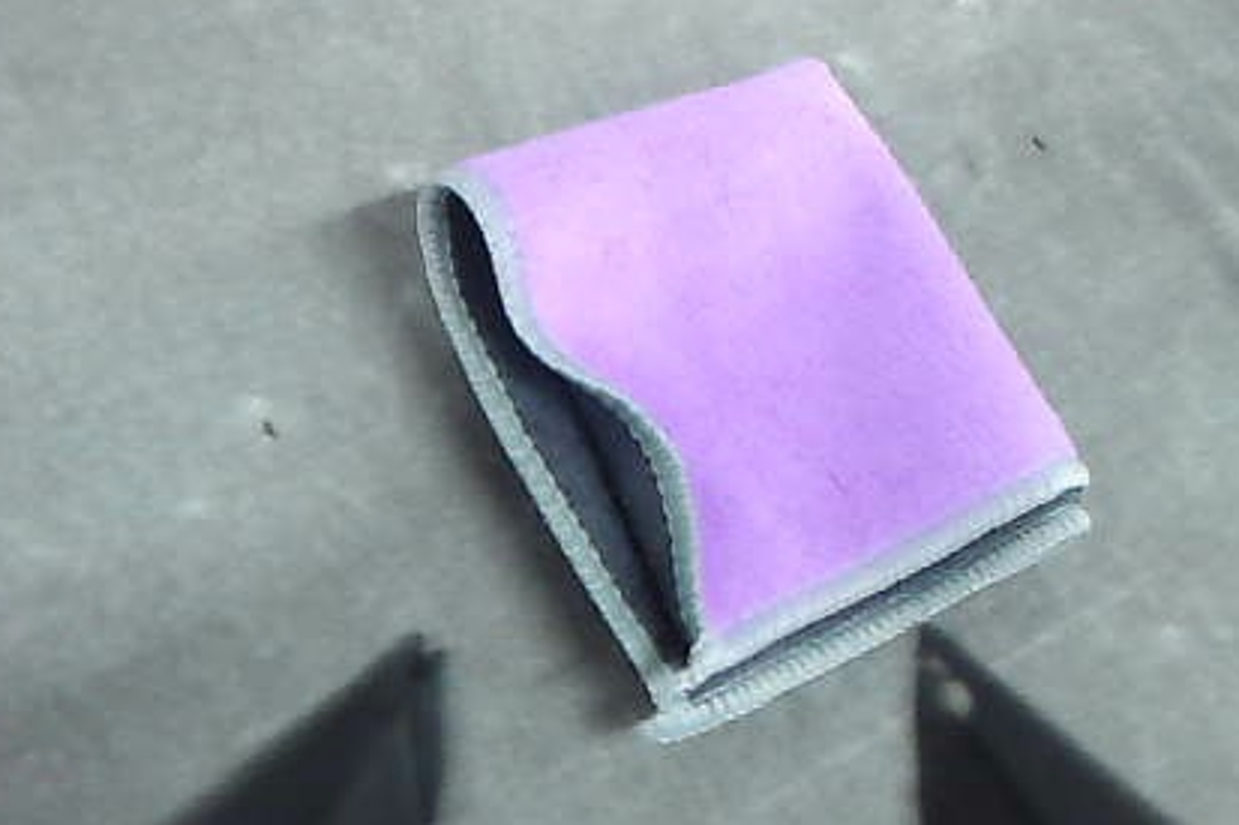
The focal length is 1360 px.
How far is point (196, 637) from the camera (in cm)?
25.8
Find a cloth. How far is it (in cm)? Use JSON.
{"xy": [769, 418], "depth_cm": 30.3}
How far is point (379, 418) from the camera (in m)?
0.287
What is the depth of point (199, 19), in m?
0.319
